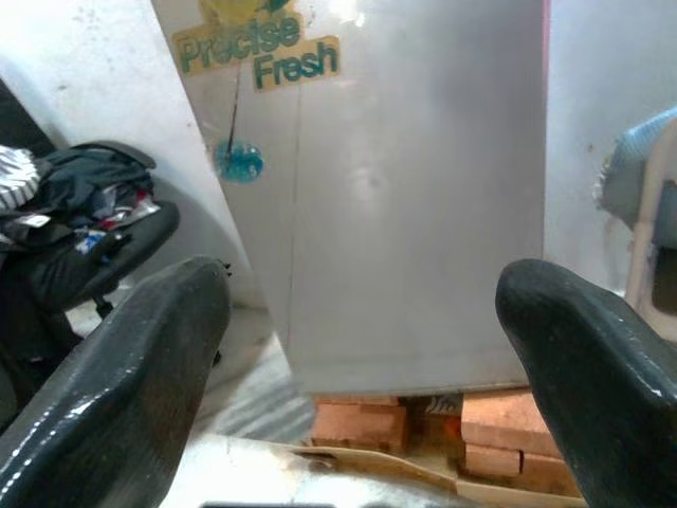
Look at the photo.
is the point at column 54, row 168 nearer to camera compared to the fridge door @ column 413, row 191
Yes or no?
No
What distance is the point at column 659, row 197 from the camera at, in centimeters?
About 59.6 centimeters
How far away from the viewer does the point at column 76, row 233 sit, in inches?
About 39.9 inches
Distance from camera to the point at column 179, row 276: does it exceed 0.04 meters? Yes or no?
Yes
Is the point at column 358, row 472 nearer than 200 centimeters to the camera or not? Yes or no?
Yes
